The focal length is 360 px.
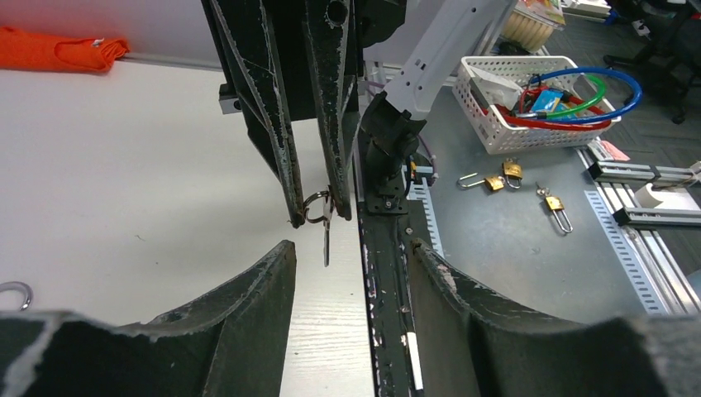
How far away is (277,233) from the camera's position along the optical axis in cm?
52.7

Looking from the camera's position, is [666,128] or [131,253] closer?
[131,253]

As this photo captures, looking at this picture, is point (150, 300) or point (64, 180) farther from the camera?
point (64, 180)

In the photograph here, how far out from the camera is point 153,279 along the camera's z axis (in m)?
0.456

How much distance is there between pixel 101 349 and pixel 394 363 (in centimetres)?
46.8

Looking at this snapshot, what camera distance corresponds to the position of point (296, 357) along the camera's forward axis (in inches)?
17.30

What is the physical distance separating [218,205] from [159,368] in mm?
517

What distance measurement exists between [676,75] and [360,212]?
332.3 cm

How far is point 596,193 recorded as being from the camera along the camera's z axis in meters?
0.710

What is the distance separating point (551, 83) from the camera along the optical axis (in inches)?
32.30

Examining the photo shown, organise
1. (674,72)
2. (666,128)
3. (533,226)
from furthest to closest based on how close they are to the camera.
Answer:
(674,72) > (666,128) > (533,226)

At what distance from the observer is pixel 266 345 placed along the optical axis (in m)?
0.094

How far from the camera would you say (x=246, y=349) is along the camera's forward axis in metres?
0.078

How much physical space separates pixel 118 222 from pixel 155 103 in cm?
23.9

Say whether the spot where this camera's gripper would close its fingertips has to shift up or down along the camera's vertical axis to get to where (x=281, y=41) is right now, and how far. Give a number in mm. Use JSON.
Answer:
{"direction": "up", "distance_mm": 91}

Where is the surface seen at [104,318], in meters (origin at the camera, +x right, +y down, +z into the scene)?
(-0.299, 0.141, 0.421)

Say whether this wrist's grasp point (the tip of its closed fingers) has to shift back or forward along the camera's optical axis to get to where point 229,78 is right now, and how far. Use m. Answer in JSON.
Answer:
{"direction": "forward", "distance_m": 0.034}

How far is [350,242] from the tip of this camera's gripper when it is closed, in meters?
0.397

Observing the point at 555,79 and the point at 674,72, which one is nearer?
the point at 555,79

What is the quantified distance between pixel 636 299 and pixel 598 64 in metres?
2.905

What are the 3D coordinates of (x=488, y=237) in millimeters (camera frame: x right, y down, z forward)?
(222, 63, 597)

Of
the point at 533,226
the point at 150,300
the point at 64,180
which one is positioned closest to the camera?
the point at 150,300

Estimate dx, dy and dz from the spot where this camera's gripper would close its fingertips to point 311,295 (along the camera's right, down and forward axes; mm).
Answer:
(-59, 112, 337)

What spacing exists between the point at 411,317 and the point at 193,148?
431 millimetres

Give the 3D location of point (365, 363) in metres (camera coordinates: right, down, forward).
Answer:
(0.012, 0.207, 0.452)

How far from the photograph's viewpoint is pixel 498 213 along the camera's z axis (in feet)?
2.071

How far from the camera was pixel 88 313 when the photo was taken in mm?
420
